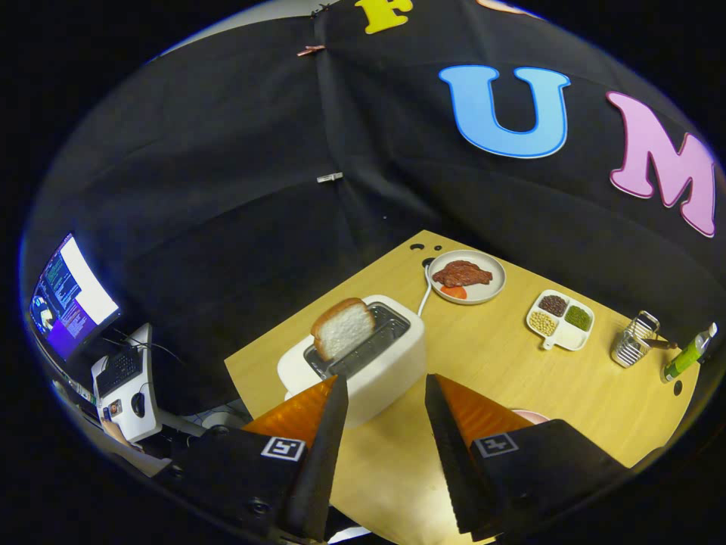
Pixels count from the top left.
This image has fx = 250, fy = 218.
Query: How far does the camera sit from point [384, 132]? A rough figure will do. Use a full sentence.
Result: The distance between the lens and point [384, 132] is 718 millimetres.
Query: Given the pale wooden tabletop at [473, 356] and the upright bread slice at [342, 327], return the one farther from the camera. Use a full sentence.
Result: For the pale wooden tabletop at [473, 356] versus the upright bread slice at [342, 327], the deeper object is the pale wooden tabletop.
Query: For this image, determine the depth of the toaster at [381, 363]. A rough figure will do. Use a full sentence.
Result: From the viewpoint of this photo, the toaster at [381, 363] is 282 millimetres away.
